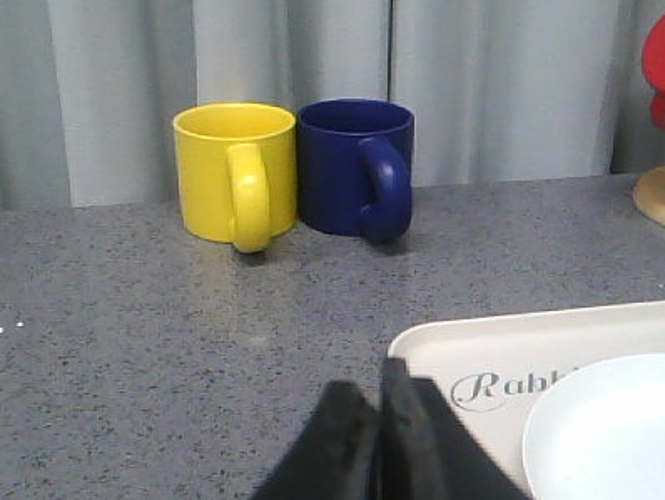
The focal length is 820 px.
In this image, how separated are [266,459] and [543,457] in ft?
0.424

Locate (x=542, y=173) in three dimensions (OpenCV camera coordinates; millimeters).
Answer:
(185, -68, 713)

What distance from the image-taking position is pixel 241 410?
425 mm

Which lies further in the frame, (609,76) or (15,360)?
(609,76)

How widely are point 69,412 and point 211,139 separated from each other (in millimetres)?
216

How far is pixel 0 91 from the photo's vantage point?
659mm

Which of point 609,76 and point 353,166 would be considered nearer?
point 353,166

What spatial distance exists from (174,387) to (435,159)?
0.341m

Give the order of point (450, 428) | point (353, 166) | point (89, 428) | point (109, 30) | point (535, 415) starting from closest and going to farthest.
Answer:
point (450, 428), point (535, 415), point (89, 428), point (353, 166), point (109, 30)

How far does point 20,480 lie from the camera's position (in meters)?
0.382

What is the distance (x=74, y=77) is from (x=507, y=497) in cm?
60.1

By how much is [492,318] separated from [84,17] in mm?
368

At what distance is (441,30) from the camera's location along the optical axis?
646 mm

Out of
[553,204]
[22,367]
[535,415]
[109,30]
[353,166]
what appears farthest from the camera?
[553,204]

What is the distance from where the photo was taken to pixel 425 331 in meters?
0.469

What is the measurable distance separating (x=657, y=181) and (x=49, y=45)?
496 millimetres

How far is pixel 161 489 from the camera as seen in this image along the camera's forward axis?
0.374 meters

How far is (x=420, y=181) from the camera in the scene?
2.305 feet

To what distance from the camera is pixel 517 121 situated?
692 mm

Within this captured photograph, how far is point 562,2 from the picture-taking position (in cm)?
64.6

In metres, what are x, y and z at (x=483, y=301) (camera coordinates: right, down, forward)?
(0.097, 0.033, 0.522)

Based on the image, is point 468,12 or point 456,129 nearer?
point 468,12

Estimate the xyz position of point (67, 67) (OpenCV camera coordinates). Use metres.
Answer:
(-0.196, -0.135, 0.621)
